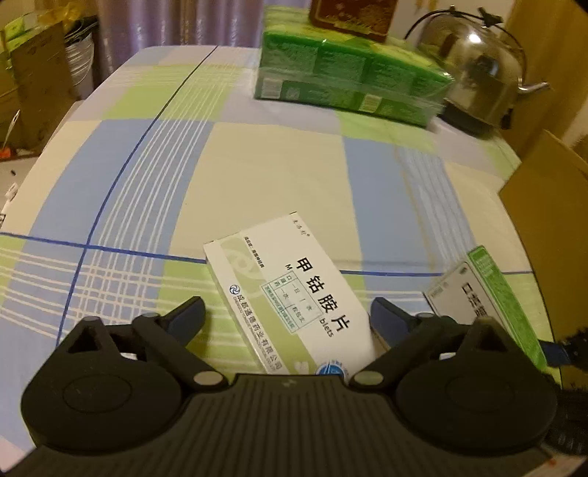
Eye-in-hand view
Estimate depth: the checked tablecloth at (257, 165). Measure in cm. Tell me briefly.
Answer: 24.8 cm.
Depth reading at the white medicine box at (290, 293) (cm)? Tell me briefly.
Answer: About 17.6 cm.
Quick check: how far is the surface at (348, 246) from the white medicine box at (290, 293) (cm)? Answer in a sentence.
Answer: My estimate is 6.6 cm.
What's the z-distance of the surface at (123, 119) from the camera (cm)? Answer in a sentence.
Answer: The depth is 25.9 cm.
Depth of the green box at (488, 289) from the viewer (cm)? Answer in a sentence.
Answer: I'd estimate 14.4 cm.
